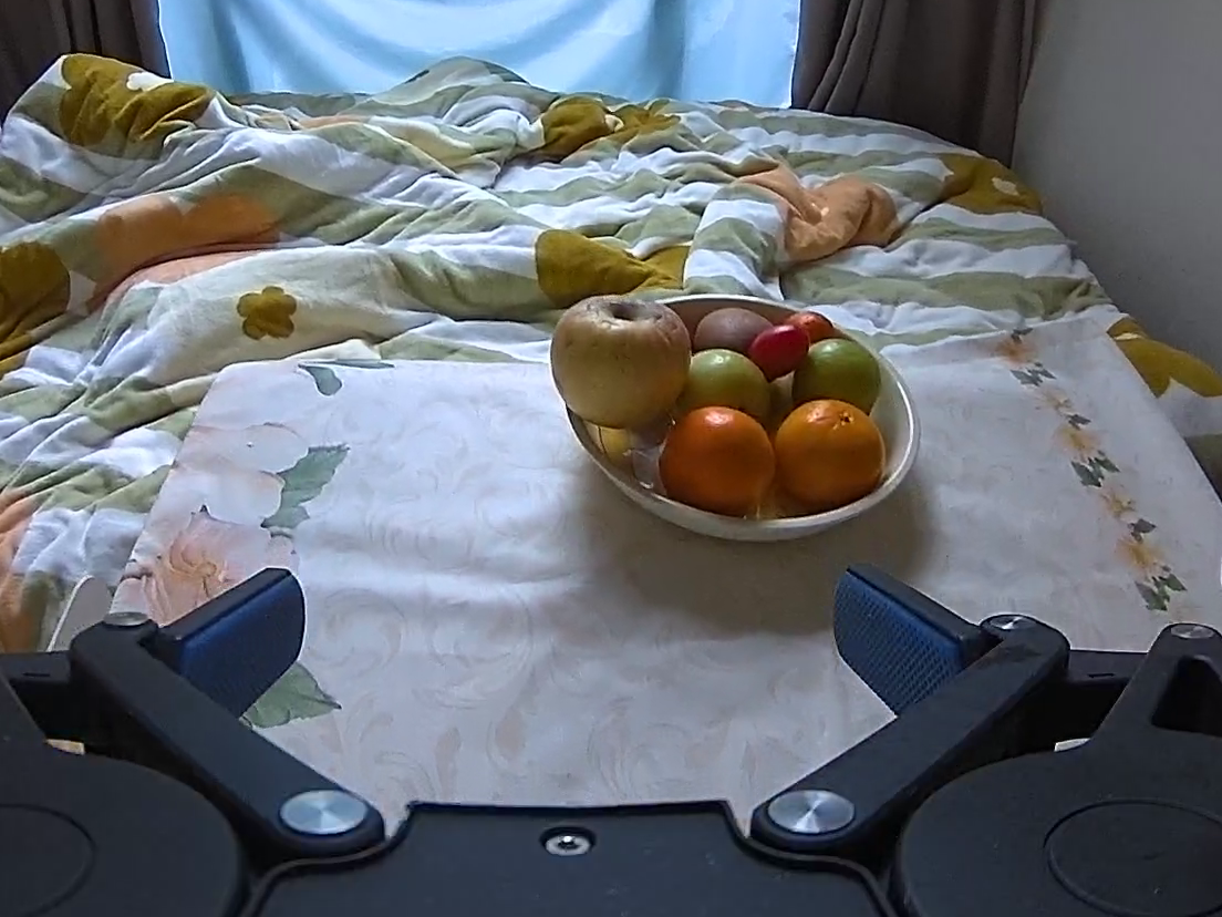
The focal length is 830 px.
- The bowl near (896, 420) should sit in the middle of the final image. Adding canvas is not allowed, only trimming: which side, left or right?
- left
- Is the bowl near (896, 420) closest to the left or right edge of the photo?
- right
